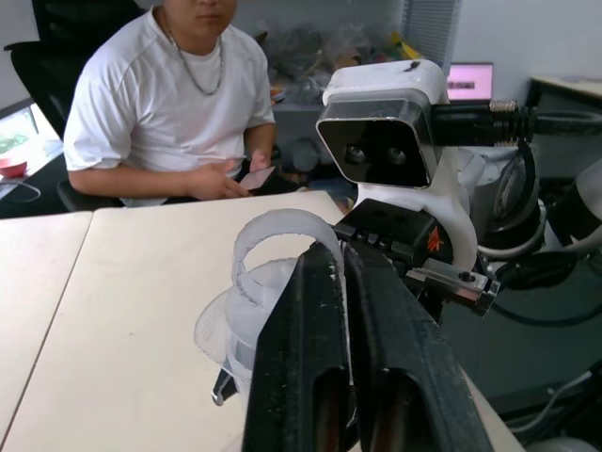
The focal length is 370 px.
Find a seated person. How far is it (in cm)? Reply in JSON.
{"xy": [169, 104], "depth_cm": 80.8}
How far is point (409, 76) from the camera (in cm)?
12.3
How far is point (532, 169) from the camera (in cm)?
22.3
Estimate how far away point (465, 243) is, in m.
0.162
